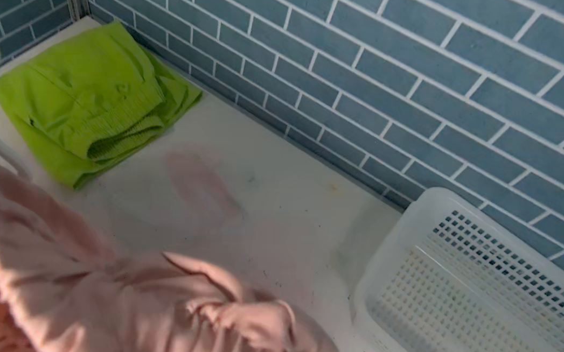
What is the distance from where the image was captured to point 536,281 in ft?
1.972

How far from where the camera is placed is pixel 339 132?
69.9cm

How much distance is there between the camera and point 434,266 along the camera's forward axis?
0.664 metres

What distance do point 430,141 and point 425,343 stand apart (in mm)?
289

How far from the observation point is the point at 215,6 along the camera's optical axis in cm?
66.7

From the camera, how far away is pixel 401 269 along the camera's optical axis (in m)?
0.641

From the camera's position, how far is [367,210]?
2.294ft

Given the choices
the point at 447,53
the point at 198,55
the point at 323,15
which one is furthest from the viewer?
the point at 198,55

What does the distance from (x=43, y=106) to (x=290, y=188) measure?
0.459 metres

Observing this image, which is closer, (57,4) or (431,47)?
(431,47)

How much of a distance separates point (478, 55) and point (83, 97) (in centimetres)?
60.6

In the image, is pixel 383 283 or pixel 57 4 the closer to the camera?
pixel 383 283

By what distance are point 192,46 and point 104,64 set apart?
18.0cm

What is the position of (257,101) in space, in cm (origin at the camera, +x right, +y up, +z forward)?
(-5.5, 13.8, 75.1)

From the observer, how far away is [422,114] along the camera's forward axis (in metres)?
0.608

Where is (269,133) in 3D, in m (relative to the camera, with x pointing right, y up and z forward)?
(-0.030, 0.077, 0.738)

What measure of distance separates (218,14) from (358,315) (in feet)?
1.732

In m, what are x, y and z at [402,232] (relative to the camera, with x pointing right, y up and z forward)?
(0.164, -0.076, 0.549)

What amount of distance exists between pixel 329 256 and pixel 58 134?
496 millimetres

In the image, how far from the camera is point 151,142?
649mm

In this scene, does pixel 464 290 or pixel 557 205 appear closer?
pixel 557 205

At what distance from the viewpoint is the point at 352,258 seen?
2.068 feet

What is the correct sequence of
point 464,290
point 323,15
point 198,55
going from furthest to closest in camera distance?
1. point 198,55
2. point 464,290
3. point 323,15
